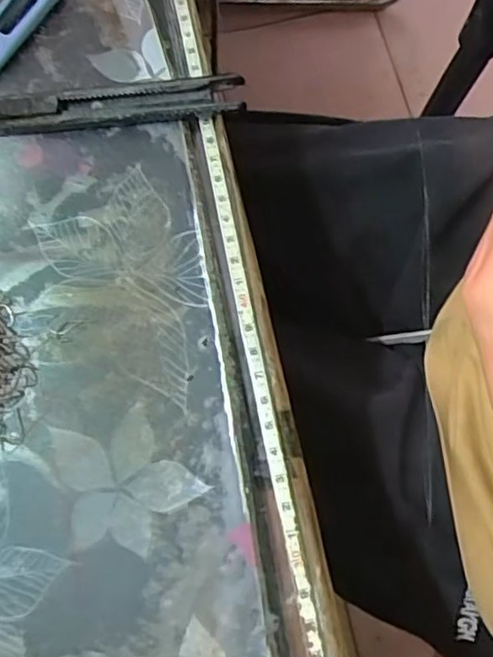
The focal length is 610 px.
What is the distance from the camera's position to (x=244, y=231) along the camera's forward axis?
0.866ft

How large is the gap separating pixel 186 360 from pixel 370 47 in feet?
3.047

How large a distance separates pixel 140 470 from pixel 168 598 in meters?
0.046

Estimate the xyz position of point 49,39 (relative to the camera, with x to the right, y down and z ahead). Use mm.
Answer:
(-96, -140, 287)

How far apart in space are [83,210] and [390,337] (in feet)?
0.697

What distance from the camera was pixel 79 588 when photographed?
0.784 feet

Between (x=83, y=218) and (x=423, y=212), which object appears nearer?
(x=83, y=218)

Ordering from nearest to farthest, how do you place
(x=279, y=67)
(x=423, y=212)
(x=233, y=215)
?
(x=233, y=215) < (x=423, y=212) < (x=279, y=67)

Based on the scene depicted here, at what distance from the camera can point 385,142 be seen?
0.366m

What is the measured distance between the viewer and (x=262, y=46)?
999 millimetres

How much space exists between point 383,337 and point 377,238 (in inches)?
2.76

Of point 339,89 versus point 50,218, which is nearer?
point 50,218

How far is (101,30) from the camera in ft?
0.938

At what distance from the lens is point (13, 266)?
0.872 feet

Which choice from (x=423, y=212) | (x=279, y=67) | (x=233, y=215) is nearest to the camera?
(x=233, y=215)

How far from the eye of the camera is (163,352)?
0.254 m

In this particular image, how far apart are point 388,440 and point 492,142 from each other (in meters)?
0.195

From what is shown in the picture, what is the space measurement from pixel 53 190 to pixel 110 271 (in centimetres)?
4.8

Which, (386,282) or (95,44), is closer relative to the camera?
(95,44)

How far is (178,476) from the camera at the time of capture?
0.244 meters

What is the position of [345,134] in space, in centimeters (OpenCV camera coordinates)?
(6.3, -12.3, 37.5)

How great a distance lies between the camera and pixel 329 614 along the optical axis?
0.233m

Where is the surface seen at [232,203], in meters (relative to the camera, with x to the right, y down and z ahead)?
(-0.006, -0.055, 0.266)
